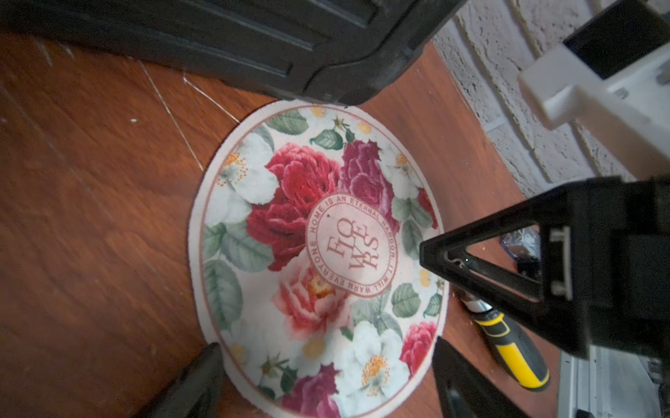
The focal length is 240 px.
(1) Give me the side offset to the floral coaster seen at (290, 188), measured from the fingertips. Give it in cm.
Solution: left: 2.3 centimeters
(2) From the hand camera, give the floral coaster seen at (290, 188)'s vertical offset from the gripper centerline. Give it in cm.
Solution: up: 4.0 centimeters
